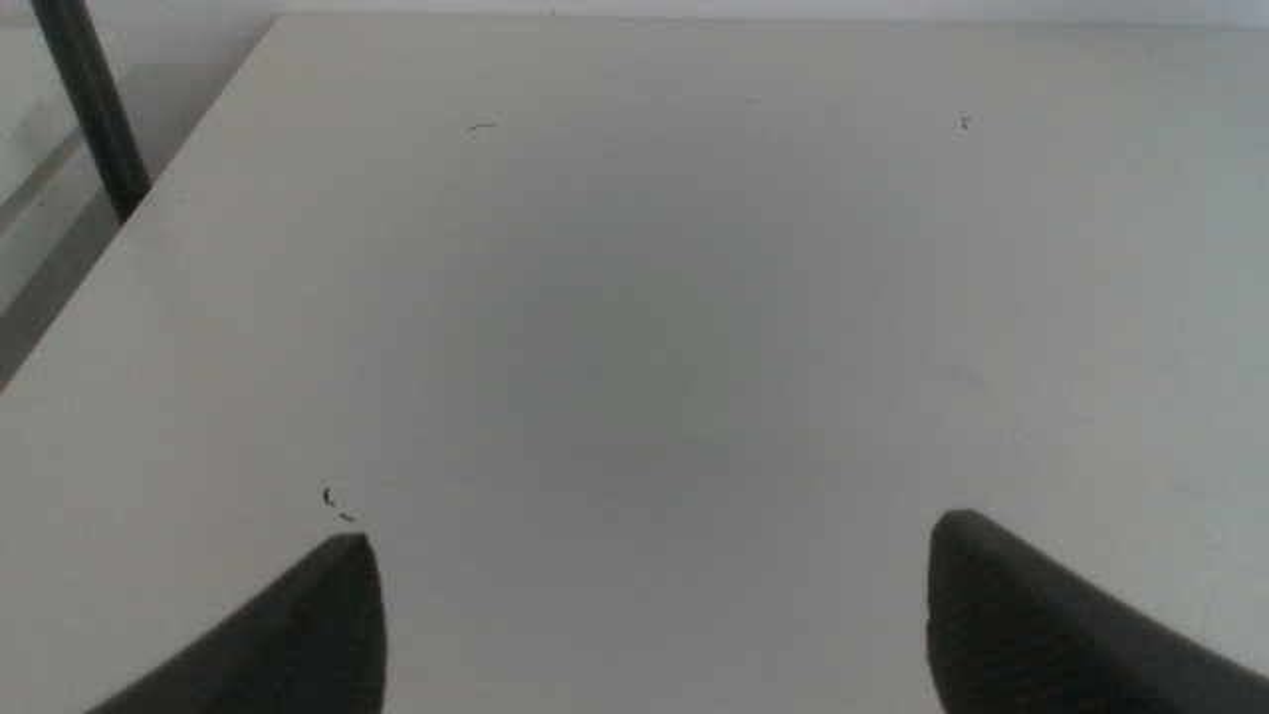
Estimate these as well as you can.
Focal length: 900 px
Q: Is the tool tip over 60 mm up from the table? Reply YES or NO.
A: YES.
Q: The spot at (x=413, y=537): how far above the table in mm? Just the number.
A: 0
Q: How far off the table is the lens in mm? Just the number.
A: 215
